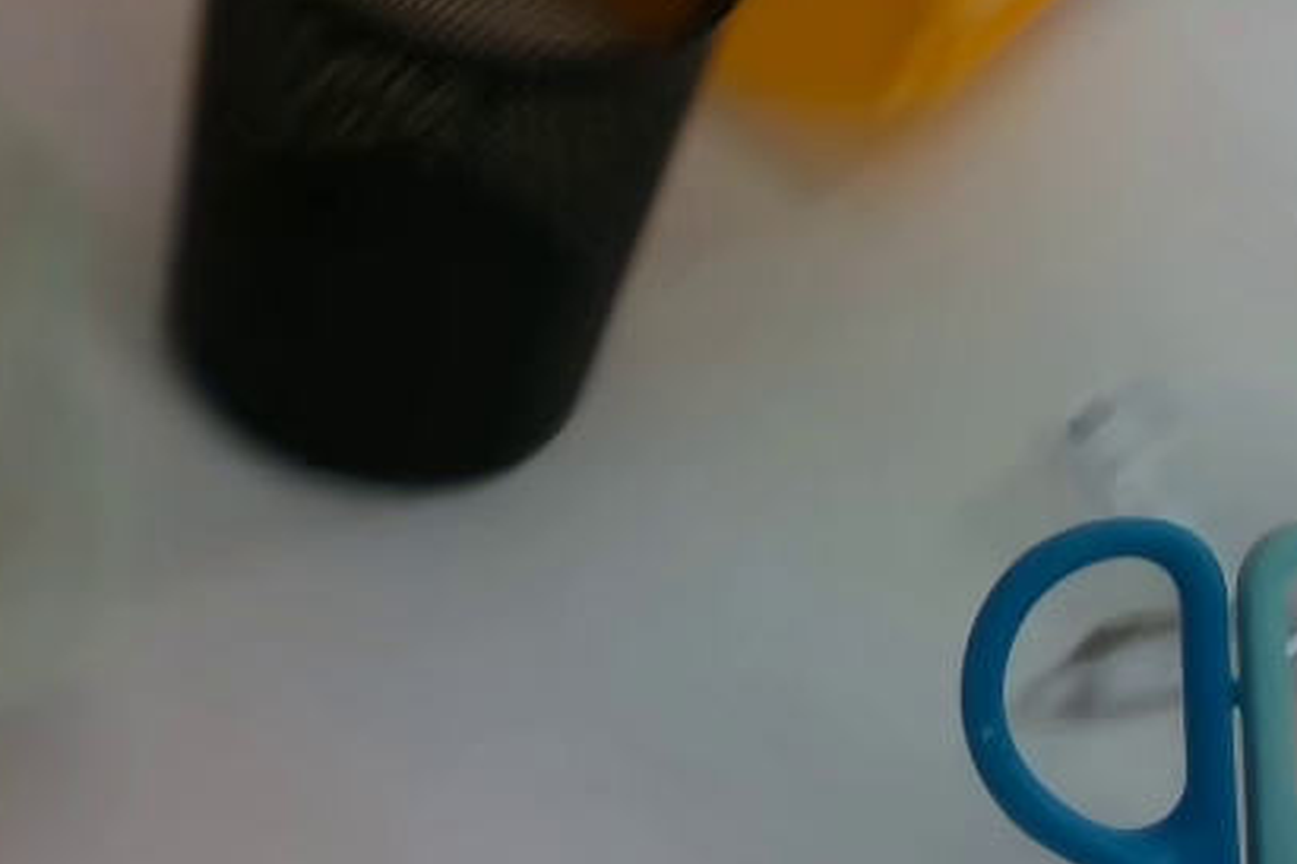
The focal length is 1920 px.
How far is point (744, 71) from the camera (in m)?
0.426
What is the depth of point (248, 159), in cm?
30.1
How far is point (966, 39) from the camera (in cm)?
40.6
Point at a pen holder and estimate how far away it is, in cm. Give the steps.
Location: (450, 112)
Edge pixels: (199, 71), (684, 116)
Span in pixels = √((684 - 199)² + (116 - 71)²) = 487 px
Physical span ≈ 7.5 cm
Distance = focal length × physical span / span in pixels = 1920 × 7.5 / 487 = 29.6 cm
